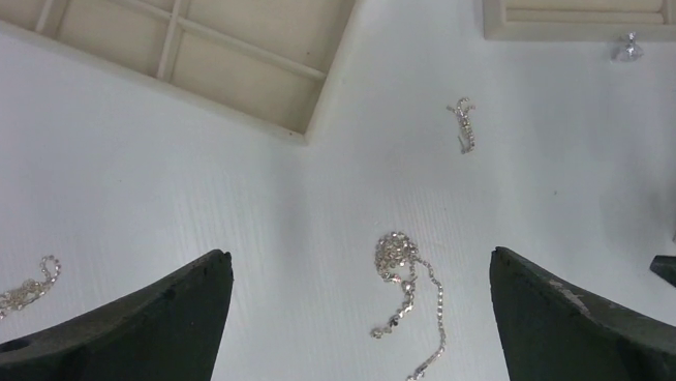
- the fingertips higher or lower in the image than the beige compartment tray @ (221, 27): lower
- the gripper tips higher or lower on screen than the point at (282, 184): lower
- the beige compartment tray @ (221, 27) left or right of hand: left
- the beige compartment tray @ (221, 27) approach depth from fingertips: 209 mm
